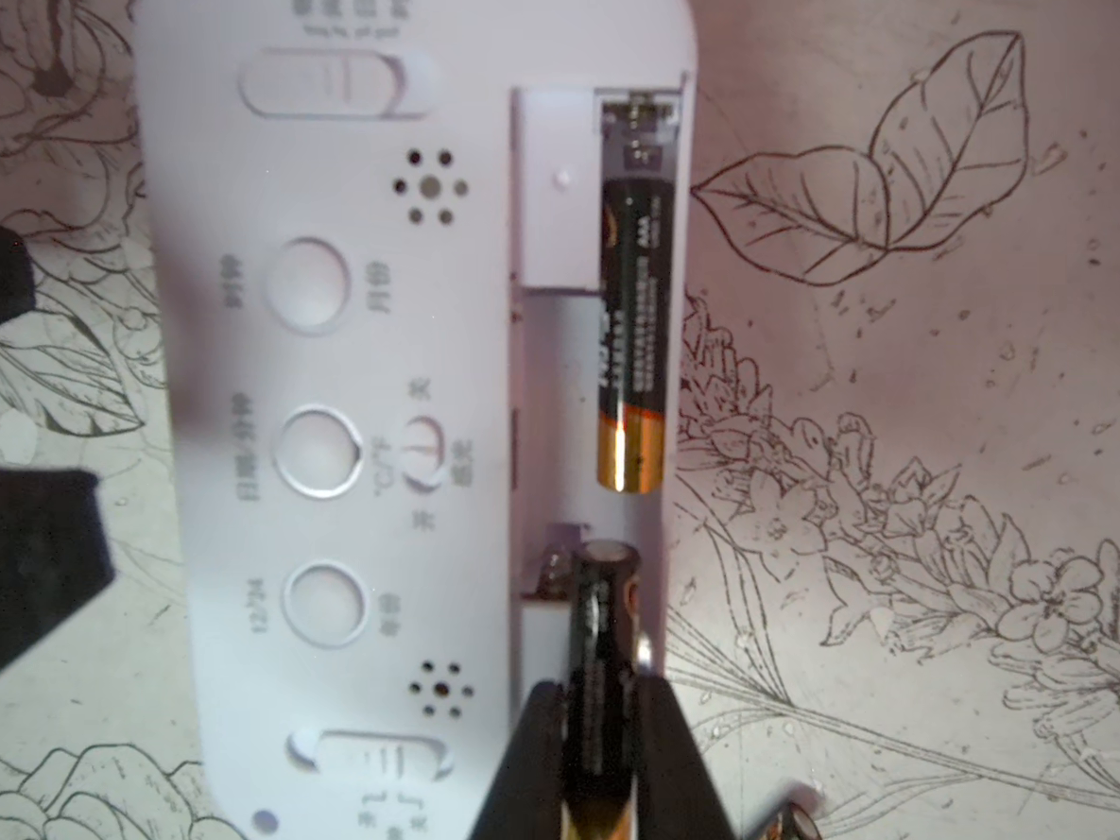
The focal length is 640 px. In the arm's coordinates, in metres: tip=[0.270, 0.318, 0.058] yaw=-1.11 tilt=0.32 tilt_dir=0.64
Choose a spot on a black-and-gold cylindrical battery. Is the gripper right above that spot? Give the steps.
Black-and-gold cylindrical battery: at (604, 586)
Where the gripper would land: (601, 719)
Error right in the image ≈ 0.001 m
Error up in the image ≈ 0.022 m
Image right, in the arm's axes = (cos(yaw), sin(yaw)) = (cos(-1.11), sin(-1.11)) = (0.445, -0.896)
Image up, in the arm's axes = (-sin(yaw), cos(yaw)) = (0.896, 0.445)
Move = error right × image right + error up × image up = 0.001 × (0.445, -0.896) + 0.022 × (0.896, 0.445) = (0.020, 0.009) m
New position = tip + move = (0.270, 0.318) + (0.020, 0.009) = (0.290, 0.327) m
Distance to move = √(0.020² + 0.009²) = 0.022 m
Lined up (within 0.02 m)? 0.022 ≥ 0.02, so no
